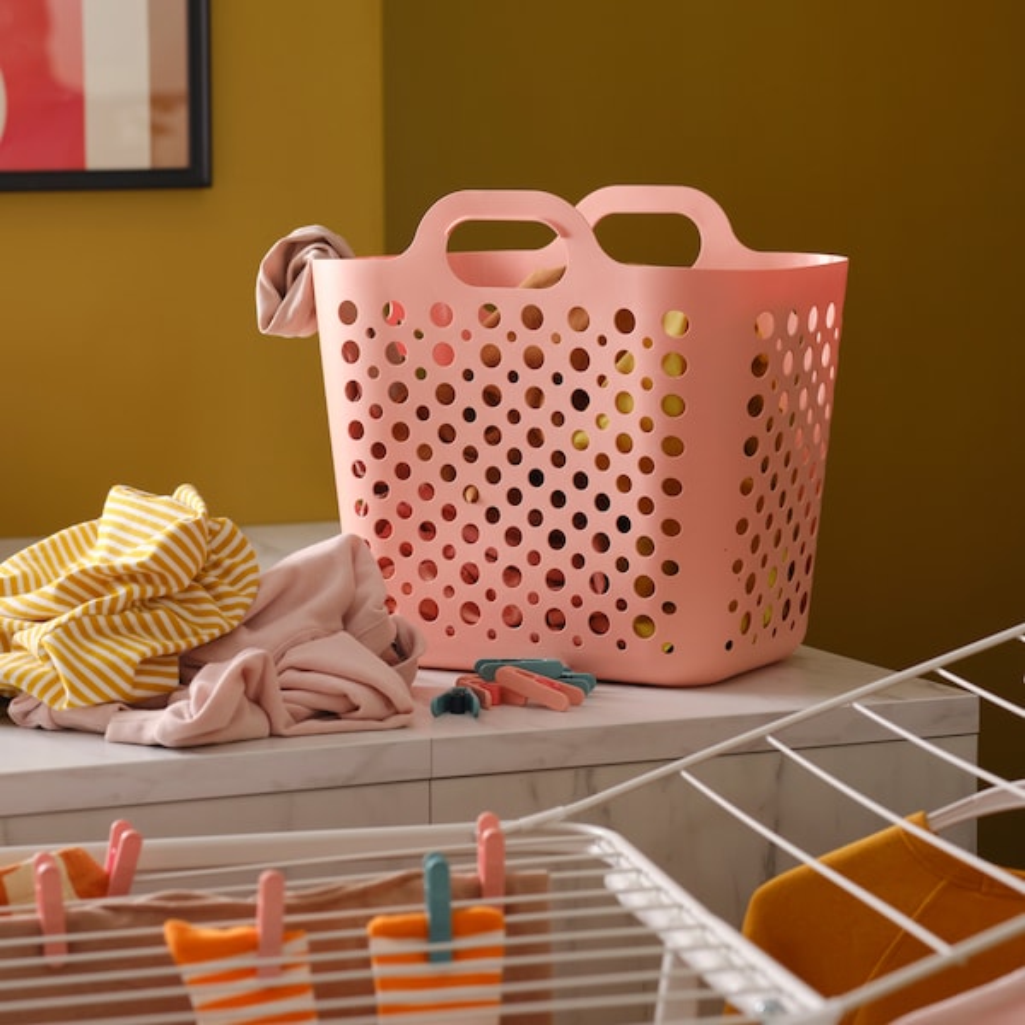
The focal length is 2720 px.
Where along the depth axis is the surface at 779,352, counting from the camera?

Close to 245.0 centimeters.

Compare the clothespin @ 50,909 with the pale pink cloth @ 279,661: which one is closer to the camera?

Going with the clothespin.

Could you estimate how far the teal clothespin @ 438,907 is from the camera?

Its depth is about 167.0 centimeters.

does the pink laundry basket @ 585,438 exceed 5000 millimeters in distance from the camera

No.

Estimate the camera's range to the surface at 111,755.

219.2 centimeters, roughly.

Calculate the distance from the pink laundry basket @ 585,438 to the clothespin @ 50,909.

roughly 90.9 centimeters

